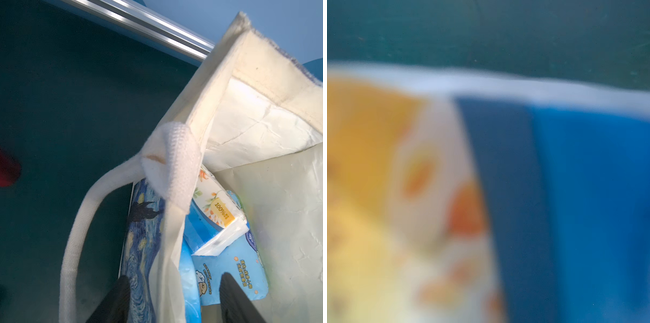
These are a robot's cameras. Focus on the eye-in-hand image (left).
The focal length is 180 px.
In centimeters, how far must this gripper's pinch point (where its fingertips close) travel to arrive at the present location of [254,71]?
12.8

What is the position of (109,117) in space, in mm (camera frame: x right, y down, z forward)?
(-97, -76, 356)

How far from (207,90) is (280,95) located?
7.6 centimetres

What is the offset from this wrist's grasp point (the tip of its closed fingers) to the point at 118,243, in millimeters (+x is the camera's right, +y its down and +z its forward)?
(-81, 78, 222)

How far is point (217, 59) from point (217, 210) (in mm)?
127

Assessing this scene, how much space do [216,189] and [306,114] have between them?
0.099m

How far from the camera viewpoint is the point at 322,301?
18.9 cm

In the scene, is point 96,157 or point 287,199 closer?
point 287,199

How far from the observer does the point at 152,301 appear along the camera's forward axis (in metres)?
0.074

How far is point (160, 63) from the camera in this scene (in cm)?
42.4

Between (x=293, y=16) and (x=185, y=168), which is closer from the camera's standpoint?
(x=185, y=168)

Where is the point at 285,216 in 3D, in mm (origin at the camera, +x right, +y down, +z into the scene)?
(162, 67, 220)

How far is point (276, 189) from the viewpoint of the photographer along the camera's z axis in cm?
22.7

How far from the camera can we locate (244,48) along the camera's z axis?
108 mm

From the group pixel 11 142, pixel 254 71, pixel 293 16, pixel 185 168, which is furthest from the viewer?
pixel 293 16

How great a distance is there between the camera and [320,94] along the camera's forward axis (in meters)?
0.126

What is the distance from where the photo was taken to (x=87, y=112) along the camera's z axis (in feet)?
1.127

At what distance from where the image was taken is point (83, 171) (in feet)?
1.048

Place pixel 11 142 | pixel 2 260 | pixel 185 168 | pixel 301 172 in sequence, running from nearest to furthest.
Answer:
pixel 185 168
pixel 301 172
pixel 2 260
pixel 11 142

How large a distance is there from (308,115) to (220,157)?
0.406 ft

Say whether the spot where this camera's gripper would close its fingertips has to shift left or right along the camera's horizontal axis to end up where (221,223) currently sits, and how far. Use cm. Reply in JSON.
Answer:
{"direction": "right", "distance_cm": 5.3}

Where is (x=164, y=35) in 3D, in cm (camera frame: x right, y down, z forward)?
(0.8, -23.3, 37.5)

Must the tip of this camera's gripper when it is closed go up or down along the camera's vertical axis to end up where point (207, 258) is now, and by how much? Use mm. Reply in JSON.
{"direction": "down", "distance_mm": 60}

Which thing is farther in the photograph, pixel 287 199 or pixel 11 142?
pixel 11 142

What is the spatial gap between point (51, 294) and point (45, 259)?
4.8 centimetres

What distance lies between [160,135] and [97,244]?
27.7 cm

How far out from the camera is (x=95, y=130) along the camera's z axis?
0.341 metres
